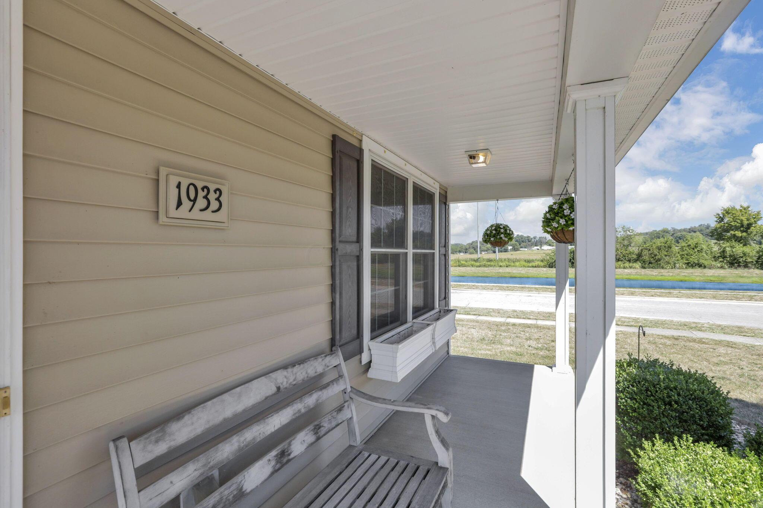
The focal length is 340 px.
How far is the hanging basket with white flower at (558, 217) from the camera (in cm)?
238.7
